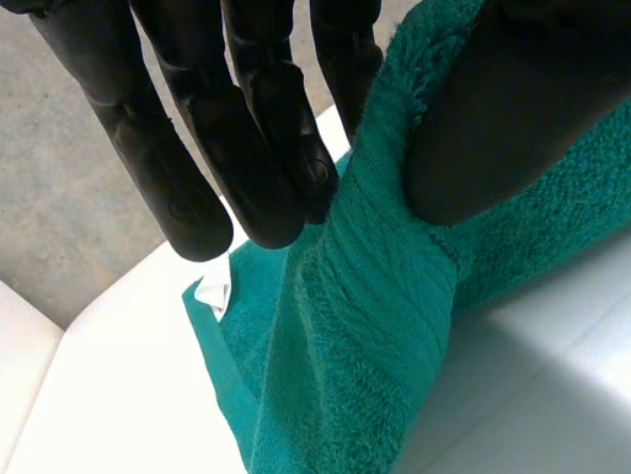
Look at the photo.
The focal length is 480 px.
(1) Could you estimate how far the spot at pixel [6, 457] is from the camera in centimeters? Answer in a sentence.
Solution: The spot at pixel [6, 457] sits about 41.4 cm away.
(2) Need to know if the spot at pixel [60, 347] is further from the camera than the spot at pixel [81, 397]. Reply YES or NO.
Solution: YES
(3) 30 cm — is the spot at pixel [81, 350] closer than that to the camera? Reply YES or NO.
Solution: NO
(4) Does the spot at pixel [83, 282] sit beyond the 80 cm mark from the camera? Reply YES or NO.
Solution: NO
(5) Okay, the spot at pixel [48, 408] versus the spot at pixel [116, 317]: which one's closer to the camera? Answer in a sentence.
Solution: That's the spot at pixel [48, 408].
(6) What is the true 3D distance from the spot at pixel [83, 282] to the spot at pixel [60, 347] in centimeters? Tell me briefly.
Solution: ~10.2 cm
